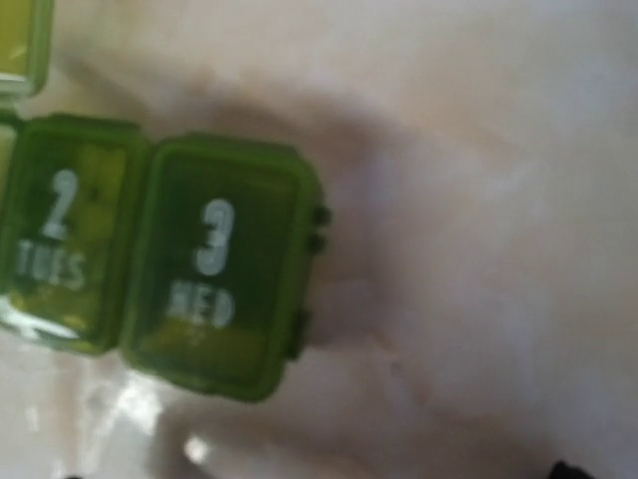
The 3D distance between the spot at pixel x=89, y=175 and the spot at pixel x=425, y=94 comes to 6.6 centimetres.
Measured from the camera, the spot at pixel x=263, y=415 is 10.4 centimetres away.
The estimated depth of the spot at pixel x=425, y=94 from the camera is 9.9 centimetres.
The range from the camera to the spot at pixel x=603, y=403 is 9.3 centimetres.
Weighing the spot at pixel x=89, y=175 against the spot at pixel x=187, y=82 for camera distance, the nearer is the spot at pixel x=89, y=175.
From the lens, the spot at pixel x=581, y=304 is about 9.4 centimetres away.
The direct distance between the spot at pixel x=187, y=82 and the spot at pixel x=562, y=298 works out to 9.1 centimetres.
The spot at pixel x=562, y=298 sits 9.5 centimetres from the camera.
